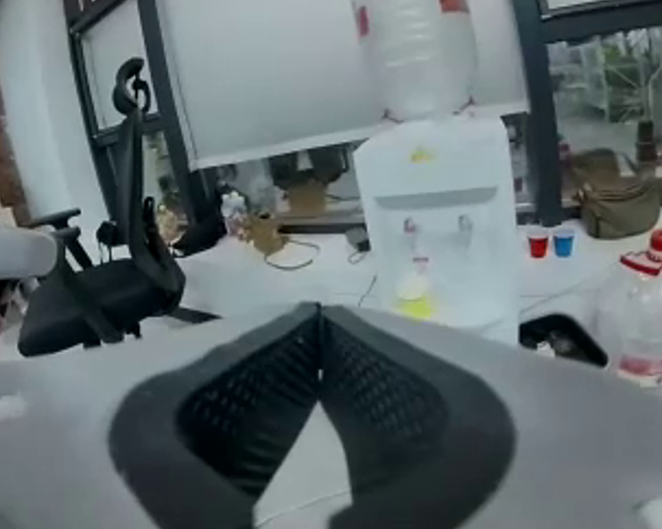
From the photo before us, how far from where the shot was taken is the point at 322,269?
1225 mm

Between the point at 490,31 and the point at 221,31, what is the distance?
1.192m

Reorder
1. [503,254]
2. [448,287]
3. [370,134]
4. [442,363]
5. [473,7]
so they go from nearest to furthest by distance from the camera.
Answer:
[442,363], [503,254], [448,287], [473,7], [370,134]

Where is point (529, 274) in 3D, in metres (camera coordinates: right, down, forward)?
(0.587, 0.059, 0.944)

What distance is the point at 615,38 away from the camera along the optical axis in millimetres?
735

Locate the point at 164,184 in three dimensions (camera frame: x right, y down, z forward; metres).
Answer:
(-1.060, -0.455, 1.927)

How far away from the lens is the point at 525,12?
0.739 m

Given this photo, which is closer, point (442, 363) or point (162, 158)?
point (442, 363)

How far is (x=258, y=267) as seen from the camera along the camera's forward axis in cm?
134.3

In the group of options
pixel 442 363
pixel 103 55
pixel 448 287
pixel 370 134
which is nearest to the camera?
pixel 442 363

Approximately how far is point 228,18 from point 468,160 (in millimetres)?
1333

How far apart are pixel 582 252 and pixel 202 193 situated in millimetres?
1744

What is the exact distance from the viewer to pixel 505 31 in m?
0.839

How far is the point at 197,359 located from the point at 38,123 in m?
2.780

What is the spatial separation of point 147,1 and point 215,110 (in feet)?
2.488

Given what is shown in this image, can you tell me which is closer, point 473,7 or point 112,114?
point 473,7

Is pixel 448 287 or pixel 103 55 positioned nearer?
pixel 448 287

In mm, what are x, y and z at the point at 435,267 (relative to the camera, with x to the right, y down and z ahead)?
(230, 13, 737)

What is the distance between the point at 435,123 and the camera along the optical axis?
60.0cm

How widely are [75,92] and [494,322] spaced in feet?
8.785

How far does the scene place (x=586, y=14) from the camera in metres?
0.692

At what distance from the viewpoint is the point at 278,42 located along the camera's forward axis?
1162 mm

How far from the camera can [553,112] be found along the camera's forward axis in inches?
34.41
